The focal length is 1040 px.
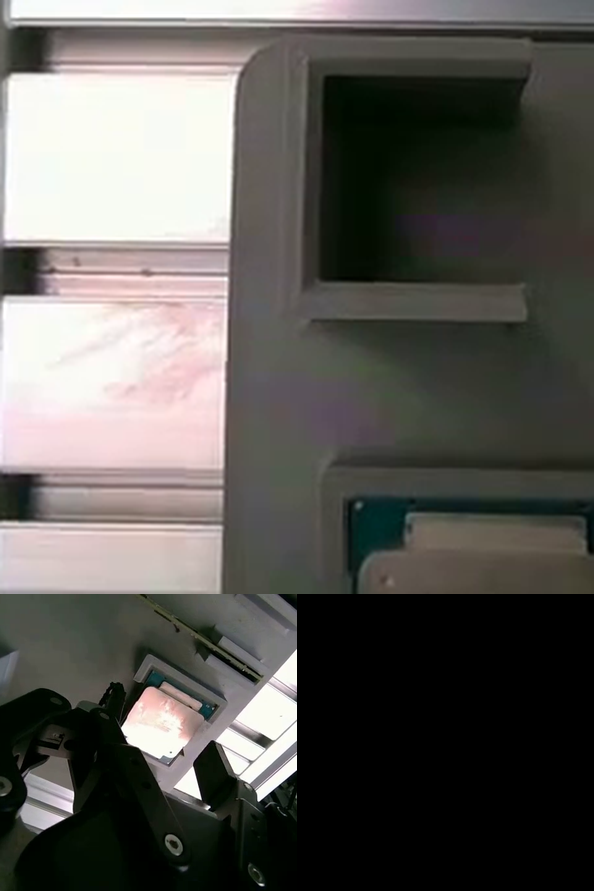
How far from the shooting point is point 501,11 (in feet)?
0.591

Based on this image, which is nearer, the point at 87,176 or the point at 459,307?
the point at 459,307

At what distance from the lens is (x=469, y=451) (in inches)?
6.87

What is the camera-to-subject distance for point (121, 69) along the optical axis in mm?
193

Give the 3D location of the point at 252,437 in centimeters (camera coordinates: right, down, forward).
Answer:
(-0.7, 2.4, 17.9)

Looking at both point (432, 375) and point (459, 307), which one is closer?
point (459, 307)

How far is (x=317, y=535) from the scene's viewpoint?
17.7cm

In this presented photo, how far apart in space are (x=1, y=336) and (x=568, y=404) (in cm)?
10.1

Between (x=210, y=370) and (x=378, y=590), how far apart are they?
5.0 cm

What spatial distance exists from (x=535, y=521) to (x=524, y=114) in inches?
2.68

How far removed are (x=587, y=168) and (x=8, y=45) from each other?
0.106m

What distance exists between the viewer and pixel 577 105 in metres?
0.173

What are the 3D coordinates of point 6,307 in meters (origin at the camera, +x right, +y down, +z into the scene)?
(-0.051, 0.002, 0.193)

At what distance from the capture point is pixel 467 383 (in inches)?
6.88

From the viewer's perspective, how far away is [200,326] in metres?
0.187

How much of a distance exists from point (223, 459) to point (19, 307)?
4.5 centimetres

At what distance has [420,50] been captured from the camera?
14.0 centimetres

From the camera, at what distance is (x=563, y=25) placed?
7.04 inches

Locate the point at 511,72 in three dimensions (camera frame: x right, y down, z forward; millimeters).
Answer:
(29, -31, 138)

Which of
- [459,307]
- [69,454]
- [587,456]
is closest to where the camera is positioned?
[459,307]

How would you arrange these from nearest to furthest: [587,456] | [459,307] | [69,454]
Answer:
[459,307] < [587,456] < [69,454]

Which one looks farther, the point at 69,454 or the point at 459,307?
the point at 69,454

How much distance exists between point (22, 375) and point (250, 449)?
0.044m
